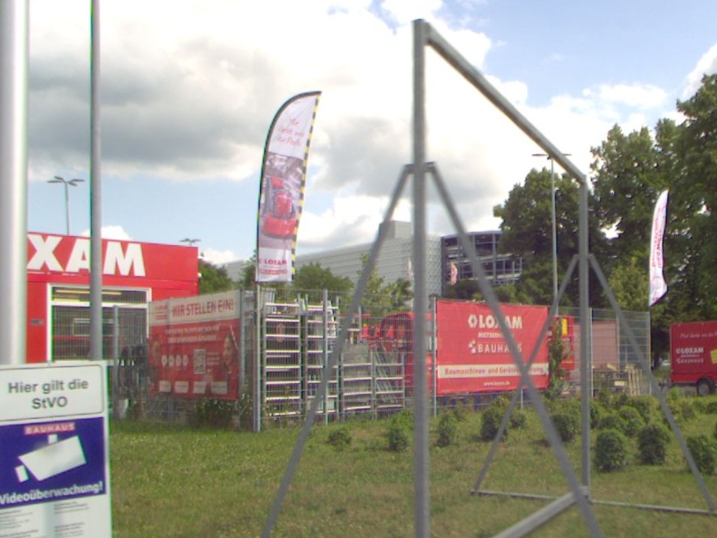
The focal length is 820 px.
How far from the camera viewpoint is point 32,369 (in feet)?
15.3

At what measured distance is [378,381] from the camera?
1506 centimetres

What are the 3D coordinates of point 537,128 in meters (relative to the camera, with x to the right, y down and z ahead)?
(1.36, -1.02, 6.14)

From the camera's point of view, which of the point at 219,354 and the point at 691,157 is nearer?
the point at 219,354

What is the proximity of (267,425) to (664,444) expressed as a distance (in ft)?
20.6

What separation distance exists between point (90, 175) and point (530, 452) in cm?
981

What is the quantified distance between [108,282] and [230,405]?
5.33 meters

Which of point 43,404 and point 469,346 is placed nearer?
point 43,404

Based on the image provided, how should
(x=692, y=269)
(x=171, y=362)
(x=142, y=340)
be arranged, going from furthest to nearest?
1. (x=692, y=269)
2. (x=142, y=340)
3. (x=171, y=362)

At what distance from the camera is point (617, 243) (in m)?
72.7

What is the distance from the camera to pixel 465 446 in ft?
39.2

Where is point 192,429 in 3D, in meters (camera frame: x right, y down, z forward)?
(-2.73, 2.57, 13.93)

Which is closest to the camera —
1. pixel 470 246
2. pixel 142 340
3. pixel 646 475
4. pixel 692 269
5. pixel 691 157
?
pixel 470 246

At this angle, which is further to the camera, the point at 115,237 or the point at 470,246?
the point at 115,237

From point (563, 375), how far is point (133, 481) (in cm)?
1224

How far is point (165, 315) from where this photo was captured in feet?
51.8

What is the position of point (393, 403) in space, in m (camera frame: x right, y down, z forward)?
(0.68, 2.45, 15.44)

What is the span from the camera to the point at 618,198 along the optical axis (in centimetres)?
7226

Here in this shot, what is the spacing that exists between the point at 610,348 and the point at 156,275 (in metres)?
11.6

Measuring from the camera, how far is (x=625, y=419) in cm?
1212

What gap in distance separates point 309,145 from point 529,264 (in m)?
61.1

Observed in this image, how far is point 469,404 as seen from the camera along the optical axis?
16.2 metres

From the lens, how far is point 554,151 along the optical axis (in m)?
6.56
